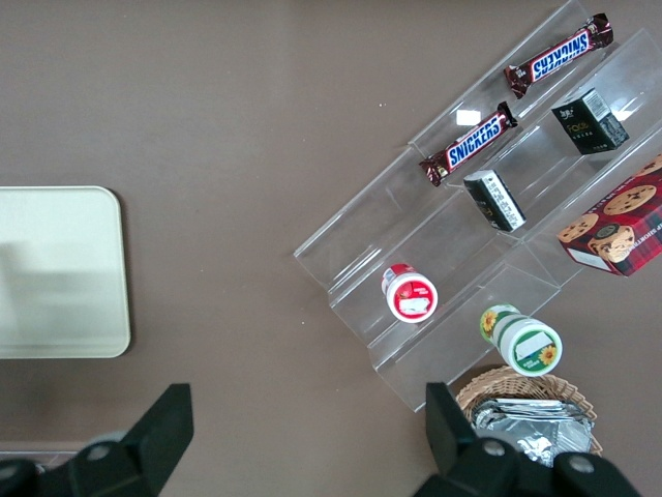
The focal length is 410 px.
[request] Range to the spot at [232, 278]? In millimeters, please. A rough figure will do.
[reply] approximately 608 mm
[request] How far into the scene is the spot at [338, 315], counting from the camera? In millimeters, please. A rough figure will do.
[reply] approximately 604 mm
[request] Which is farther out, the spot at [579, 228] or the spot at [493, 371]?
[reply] the spot at [493, 371]
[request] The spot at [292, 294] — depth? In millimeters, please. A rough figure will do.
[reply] approximately 611 mm
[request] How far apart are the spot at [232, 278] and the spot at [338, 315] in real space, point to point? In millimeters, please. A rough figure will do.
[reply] approximately 167 mm
